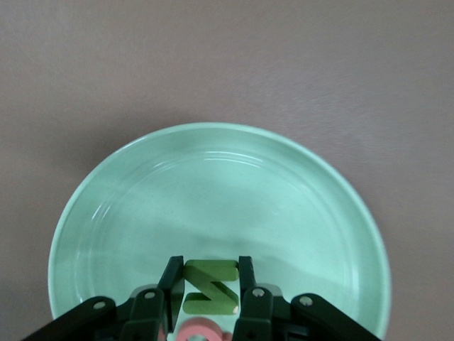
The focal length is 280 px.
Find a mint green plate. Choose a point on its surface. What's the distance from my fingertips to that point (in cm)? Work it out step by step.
Where the fingertips would meet: pixel (210, 271), depth ~ 16.4 cm
Mint green plate: pixel (197, 191), depth ~ 17.3 cm
Forward = object depth - fingertip depth = 17.3 - 16.4 = 0.9 cm
Right of the fingertips ~ -0.9 cm
Down from the fingertips ~ -4.7 cm
Straight-line distance = sqrt(forward**2 + right**2 + down**2) = sqrt(0.9**2 + (-0.9)**2 + (-4.7)**2) = 4.9 cm
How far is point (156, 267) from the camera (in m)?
0.18
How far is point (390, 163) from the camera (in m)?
0.17
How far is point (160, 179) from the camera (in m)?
0.17
